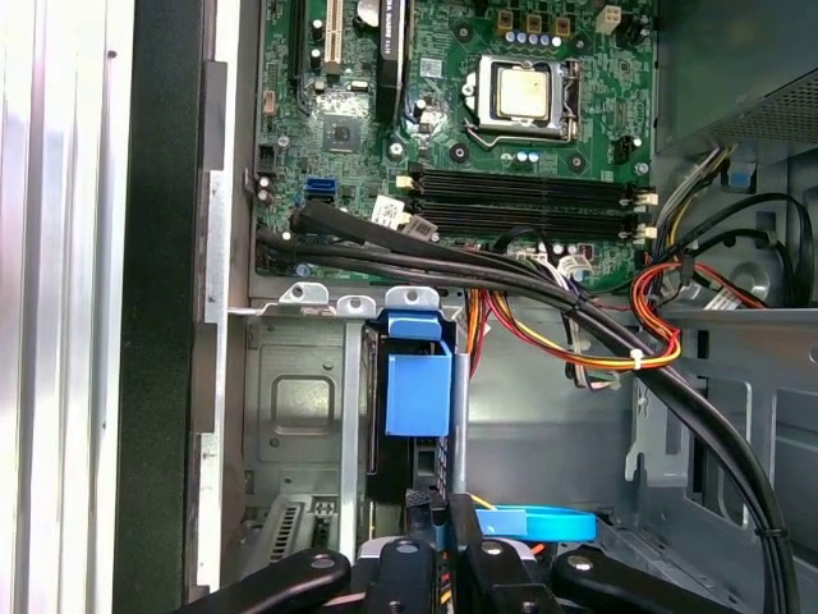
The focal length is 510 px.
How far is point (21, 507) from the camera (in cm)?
29.5
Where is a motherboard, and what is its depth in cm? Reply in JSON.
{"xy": [453, 122], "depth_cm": 30.7}
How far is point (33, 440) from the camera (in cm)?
29.6
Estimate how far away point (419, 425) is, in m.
0.161
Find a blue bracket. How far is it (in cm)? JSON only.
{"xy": [418, 380], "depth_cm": 16.1}
